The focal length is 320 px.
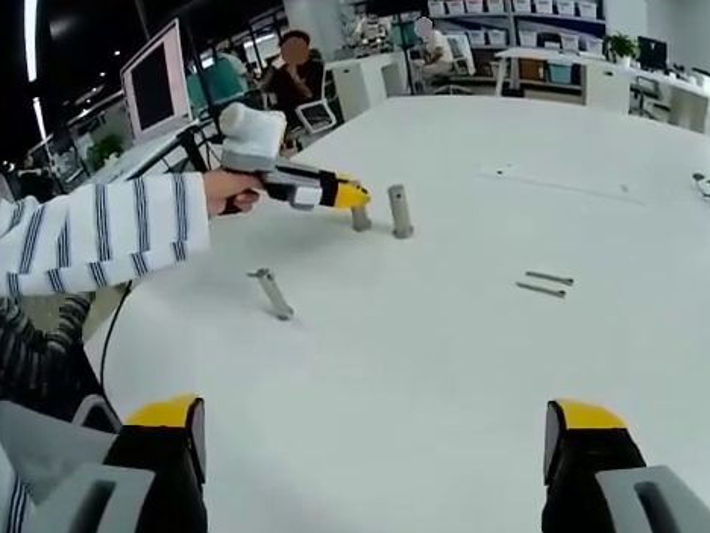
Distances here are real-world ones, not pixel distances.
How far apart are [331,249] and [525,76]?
15.772ft

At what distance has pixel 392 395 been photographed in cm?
24.2

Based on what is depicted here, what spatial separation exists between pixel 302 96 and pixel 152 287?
86.70 inches

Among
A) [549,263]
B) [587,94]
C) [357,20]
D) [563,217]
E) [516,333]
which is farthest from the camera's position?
[357,20]

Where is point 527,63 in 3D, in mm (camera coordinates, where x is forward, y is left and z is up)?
(3401, -2426, 2874)

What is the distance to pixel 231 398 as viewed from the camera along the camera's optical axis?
0.269 m

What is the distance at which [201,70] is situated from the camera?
1428mm

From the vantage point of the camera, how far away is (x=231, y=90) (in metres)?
1.579

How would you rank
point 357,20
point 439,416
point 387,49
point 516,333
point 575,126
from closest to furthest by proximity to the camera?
1. point 439,416
2. point 516,333
3. point 575,126
4. point 387,49
5. point 357,20

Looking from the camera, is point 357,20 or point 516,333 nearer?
point 516,333

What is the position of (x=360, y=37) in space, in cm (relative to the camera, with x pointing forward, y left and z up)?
(378.9, -6.4, 330.0)

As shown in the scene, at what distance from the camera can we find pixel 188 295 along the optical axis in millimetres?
410

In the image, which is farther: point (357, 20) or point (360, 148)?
point (357, 20)

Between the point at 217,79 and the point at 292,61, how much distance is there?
773mm

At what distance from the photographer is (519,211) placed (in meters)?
0.386

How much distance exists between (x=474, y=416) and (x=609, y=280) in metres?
0.211

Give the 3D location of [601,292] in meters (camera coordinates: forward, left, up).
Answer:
(0.255, -0.249, -0.027)

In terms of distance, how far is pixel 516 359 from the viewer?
23.6cm

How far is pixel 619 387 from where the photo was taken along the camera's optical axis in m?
0.181

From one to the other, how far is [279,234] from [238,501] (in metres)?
0.367

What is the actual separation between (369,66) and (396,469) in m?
3.678

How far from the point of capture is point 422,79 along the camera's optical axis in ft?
11.958
